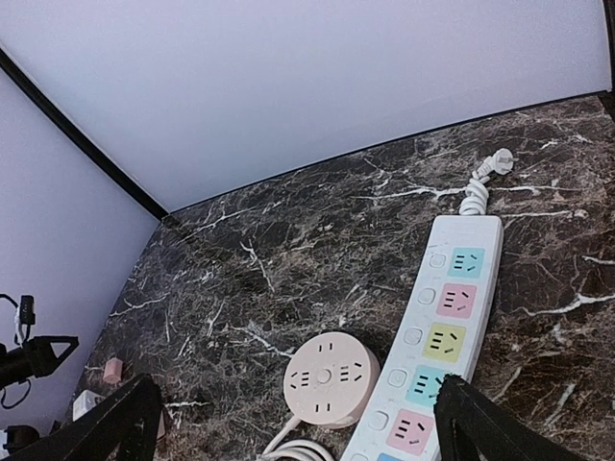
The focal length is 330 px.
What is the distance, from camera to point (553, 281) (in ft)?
0.82

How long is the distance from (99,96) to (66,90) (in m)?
0.13

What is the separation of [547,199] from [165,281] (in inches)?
28.33

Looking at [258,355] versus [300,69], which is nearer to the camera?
[258,355]

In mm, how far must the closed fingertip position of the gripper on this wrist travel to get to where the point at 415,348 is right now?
216

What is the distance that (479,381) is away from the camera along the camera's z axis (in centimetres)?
24.3

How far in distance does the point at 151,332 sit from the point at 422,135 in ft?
2.05

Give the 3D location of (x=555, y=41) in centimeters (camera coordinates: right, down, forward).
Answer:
(37.7, -27.9, 32.4)

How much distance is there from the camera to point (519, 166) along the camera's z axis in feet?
1.16

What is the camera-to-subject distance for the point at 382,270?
0.39 metres

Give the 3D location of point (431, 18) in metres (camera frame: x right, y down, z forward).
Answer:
(0.191, -0.305, 0.378)

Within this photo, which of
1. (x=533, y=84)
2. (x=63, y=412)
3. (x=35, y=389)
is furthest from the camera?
(x=63, y=412)

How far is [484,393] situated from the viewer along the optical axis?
0.23 meters

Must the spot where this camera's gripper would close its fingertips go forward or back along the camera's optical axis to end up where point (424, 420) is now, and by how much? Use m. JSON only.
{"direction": "forward", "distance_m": 0.132}

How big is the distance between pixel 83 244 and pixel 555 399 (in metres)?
1.03

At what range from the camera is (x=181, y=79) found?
1.923 feet

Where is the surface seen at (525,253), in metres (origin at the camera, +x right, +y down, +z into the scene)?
(0.236, 0.022, 0.288)

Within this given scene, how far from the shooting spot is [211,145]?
0.71m

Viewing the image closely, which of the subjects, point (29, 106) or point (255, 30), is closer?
point (255, 30)

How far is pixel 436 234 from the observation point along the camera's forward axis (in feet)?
1.10

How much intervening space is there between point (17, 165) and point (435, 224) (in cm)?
98.4

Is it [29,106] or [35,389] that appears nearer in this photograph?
[35,389]

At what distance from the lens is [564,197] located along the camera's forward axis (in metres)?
0.29

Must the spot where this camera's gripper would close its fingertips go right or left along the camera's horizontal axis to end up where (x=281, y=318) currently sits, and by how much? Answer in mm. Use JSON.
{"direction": "left", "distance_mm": 24}

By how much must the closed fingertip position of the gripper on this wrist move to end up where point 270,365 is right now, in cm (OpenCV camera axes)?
(-3.6, 11.6, 29.8)

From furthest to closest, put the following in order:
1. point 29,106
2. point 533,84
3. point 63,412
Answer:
point 29,106
point 63,412
point 533,84

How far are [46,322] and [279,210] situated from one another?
0.69m
